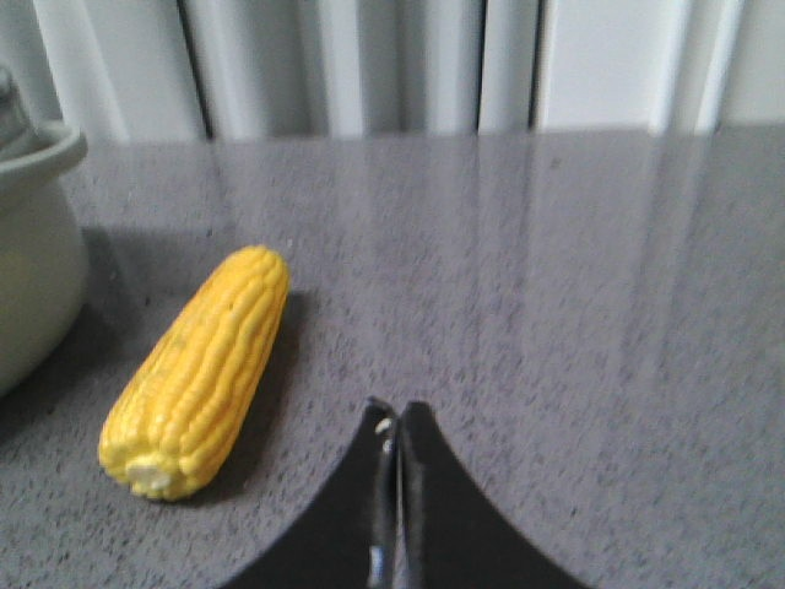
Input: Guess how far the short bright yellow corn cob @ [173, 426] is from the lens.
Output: Around 22.8 centimeters
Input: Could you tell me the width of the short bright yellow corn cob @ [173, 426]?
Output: Around 5.0 centimeters
